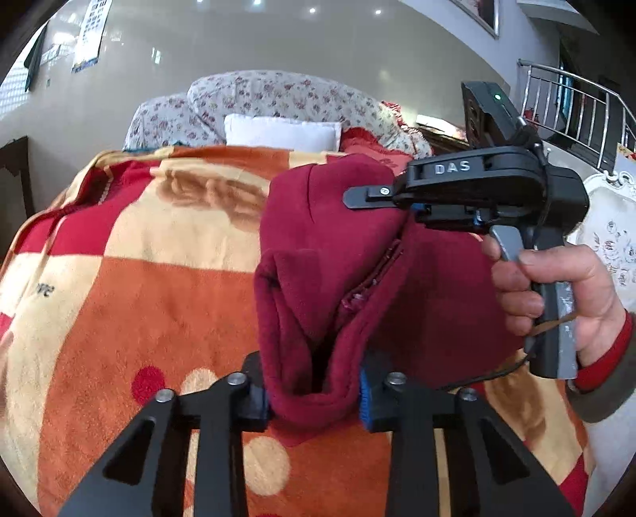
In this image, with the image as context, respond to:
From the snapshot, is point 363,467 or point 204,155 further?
point 204,155

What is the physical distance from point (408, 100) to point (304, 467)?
1619mm

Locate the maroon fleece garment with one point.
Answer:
(338, 259)

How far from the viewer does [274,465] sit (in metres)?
0.113

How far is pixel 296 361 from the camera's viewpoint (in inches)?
3.64

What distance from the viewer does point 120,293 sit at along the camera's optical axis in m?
0.168

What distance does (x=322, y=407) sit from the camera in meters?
0.079

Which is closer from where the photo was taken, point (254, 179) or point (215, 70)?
point (254, 179)

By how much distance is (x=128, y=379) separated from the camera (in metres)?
0.124

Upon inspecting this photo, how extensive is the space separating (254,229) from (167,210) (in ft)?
0.364

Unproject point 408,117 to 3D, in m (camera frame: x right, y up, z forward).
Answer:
(0.558, 0.907, 1.203)

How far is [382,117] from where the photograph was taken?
891 mm

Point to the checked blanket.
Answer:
[139,278]

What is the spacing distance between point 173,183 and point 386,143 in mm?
928

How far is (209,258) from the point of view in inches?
8.62

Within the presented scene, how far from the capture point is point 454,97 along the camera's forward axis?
118.3 cm

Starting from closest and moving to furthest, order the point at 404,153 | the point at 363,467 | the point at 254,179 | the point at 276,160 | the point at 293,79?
the point at 363,467, the point at 254,179, the point at 276,160, the point at 293,79, the point at 404,153

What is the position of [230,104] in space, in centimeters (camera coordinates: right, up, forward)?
(-30.5, 57.6, 68.6)

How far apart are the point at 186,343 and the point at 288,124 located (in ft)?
2.572
